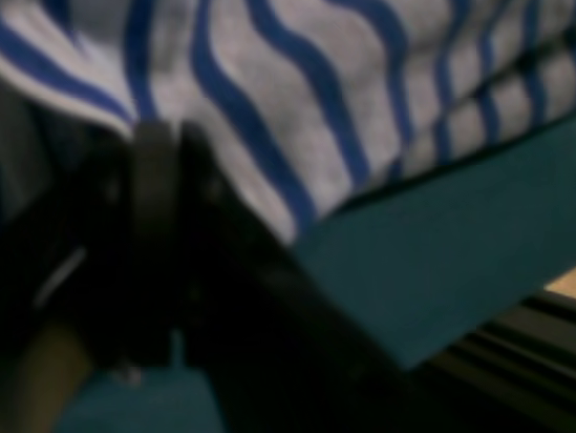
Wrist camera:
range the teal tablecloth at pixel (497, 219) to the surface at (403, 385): 6.5 in
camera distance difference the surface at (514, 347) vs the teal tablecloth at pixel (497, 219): 4.2 in
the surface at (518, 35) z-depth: 7.9 in
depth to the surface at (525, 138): 8.6 in
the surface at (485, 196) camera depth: 8.4 in
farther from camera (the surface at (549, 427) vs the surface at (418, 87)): the surface at (549, 427)
